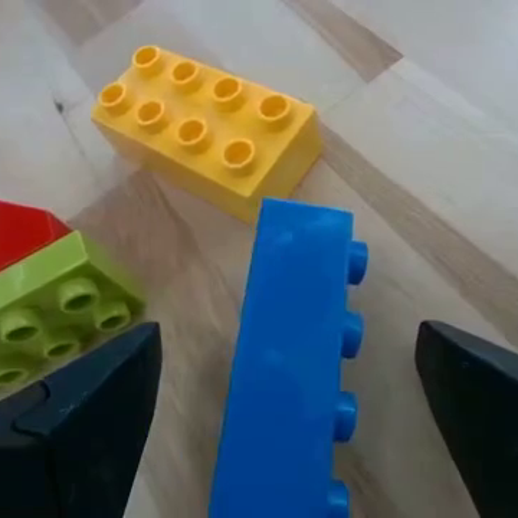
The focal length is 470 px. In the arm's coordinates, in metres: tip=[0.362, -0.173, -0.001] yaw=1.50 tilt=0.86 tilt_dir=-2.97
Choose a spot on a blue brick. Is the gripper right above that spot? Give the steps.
Blue brick: at (291, 412)
Going straight down, the gripper lands at: (297, 344)
Gap right in the picture ≈ 0.002 m
Gap up in the picture ≈ -0.019 m
Picture right, in the arm's axes = (cos(yaw), sin(yaw)) = (cos(1.50), sin(1.50)) = (0.071, 0.997)
Picture up, in the arm's axes = (-sin(yaw), cos(yaw)) = (-0.997, 0.071)
Move = gap right × picture right + gap up × picture up = 0.002 × (0.071, 0.997) + (-0.019) × (-0.997, 0.071) = (0.019, 0.001) m
Target = tip + move = (0.362, -0.173) + (0.019, 0.001) = (0.381, -0.172) m
Distance to move = √(0.019² + 0.001²) = 0.019 m
Lined up (within 0.02 m)? 0.019 < 0.02, so yes
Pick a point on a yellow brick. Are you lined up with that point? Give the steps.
Yellow brick: at (212, 130)
Going straight down, the gripper lands at: (297, 344)
Gap right in the picture ≈ -0.017 m
Gap up in the picture ≈ 0.056 m
Picture right, in the arm's axes = (cos(yaw), sin(yaw)) = (cos(1.50), sin(1.50)) = (0.071, 0.997)
Picture up, in the arm's axes = (-sin(yaw), cos(yaw)) = (-0.997, 0.071)
Move = gap right × picture right + gap up × picture up = -0.017 × (0.071, 0.997) + 0.056 × (-0.997, 0.071) = (-0.057, -0.013) m
Target = tip + move = (0.362, -0.173) + (-0.057, -0.013) = (0.305, -0.186) m
Distance to move = √((-0.057)² + (-0.013)²) = 0.058 m
Lined up (within 0.02 m)? 0.058 ≥ 0.02, so no
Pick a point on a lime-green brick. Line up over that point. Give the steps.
Lime-green brick: at (16, 324)
Going straight down, the gripper lands at: (297, 344)
Gap right in the picture ≈ -0.060 m
Gap up in the picture ≈ 0.003 m
Picture right, in the arm's axes = (cos(yaw), sin(yaw)) = (cos(1.50), sin(1.50)) = (0.071, 0.997)
Picture up, in the arm's axes = (-sin(yaw), cos(yaw)) = (-0.997, 0.071)
Move = gap right × picture right + gap up × picture up = -0.060 × (0.071, 0.997) + 0.003 × (-0.997, 0.071) = (-0.007, -0.060) m
Target = tip + move = (0.362, -0.173) + (-0.007, -0.060) = (0.355, -0.233) m
Distance to move = √((-0.007)² + (-0.060)²) = 0.060 m
Lined up to begin with (within 0.02 m)? 0.060 ≥ 0.02, so no
